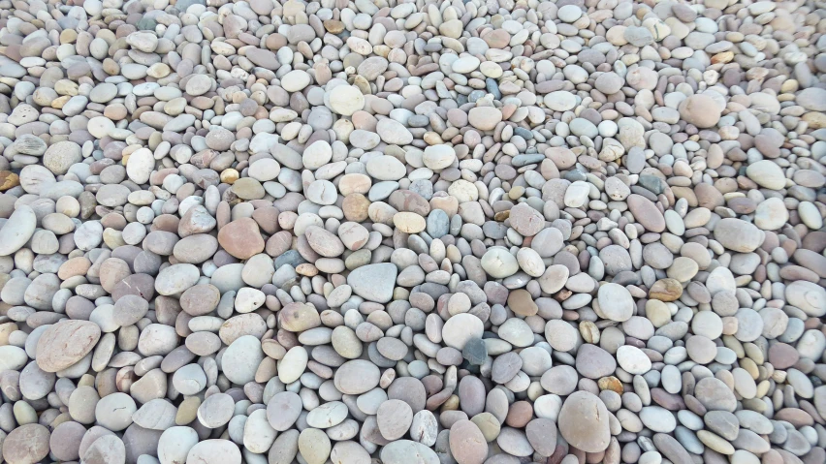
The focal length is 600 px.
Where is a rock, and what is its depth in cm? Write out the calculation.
Location: (66, 344)
Endpoints: (37, 361), (97, 325)
Size in the image = √((97 − 37)² + (361 − 325)²) = 70 px
Actual size ≈ 8.5 cm
Distance from the camera = focal length × actual size ÷ size in the image = 600 × 8.5 ÷ 70 = 72.9 cm
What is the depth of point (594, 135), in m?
0.98
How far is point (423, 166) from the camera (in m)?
0.94
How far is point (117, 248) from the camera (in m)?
0.84
